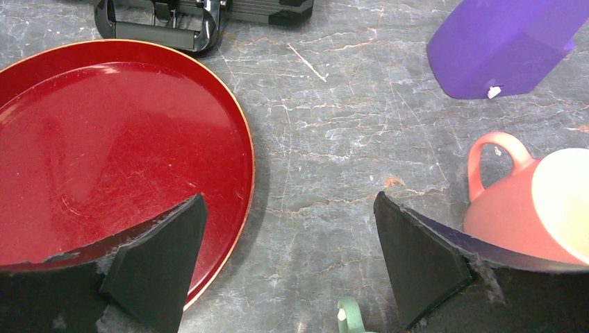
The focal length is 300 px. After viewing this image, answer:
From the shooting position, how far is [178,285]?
0.372 feet

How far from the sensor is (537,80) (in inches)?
12.90

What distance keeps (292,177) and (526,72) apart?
26.9cm

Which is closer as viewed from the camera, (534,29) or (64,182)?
(534,29)

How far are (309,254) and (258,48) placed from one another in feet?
0.789

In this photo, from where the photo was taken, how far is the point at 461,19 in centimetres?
30.5

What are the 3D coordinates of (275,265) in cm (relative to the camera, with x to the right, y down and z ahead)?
(-1.6, 8.7, 26.8)

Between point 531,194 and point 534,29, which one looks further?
point 534,29

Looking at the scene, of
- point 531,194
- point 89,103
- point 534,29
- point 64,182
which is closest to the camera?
point 531,194

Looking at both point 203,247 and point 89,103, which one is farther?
point 89,103

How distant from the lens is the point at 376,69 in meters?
0.350

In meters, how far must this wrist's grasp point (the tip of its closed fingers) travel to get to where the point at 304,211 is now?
0.140

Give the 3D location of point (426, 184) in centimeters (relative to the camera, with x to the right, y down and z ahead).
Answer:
(13.4, 1.7, 30.2)

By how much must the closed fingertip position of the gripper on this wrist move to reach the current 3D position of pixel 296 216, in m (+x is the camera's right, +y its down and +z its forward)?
(0.005, 0.030, 0.135)

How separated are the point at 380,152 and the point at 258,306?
0.189 meters

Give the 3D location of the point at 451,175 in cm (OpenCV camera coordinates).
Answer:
(16.2, 0.8, 30.6)

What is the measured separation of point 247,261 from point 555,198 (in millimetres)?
239

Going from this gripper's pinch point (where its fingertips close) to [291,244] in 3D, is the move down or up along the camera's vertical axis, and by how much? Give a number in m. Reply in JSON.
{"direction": "down", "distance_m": 0.054}

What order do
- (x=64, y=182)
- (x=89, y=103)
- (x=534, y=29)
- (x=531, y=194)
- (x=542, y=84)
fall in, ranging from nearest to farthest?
(x=531, y=194)
(x=534, y=29)
(x=64, y=182)
(x=89, y=103)
(x=542, y=84)

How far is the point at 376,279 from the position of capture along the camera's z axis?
0.267 meters

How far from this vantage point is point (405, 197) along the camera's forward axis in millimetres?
296

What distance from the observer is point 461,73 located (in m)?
0.315

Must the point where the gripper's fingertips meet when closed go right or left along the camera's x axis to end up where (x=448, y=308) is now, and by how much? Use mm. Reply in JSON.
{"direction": "right", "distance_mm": 44}

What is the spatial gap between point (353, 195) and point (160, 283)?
22.2 centimetres

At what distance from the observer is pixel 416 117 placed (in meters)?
0.329

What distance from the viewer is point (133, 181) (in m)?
0.286

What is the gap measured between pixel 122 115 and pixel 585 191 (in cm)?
41.2
